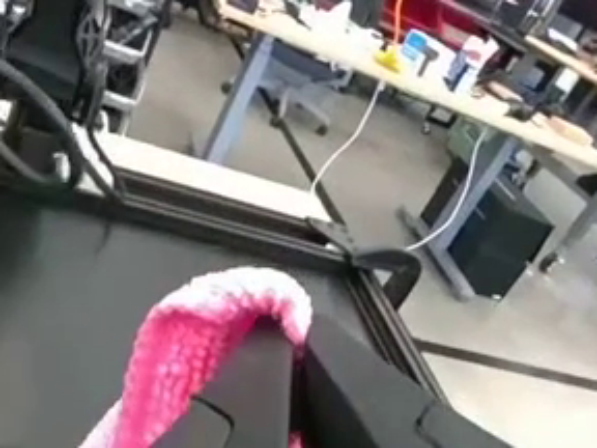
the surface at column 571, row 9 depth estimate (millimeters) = 4190
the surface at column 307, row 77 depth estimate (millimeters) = 3531
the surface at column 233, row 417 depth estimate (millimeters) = 70
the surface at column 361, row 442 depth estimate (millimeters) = 70
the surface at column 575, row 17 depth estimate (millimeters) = 4195
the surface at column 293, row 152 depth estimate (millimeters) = 3214
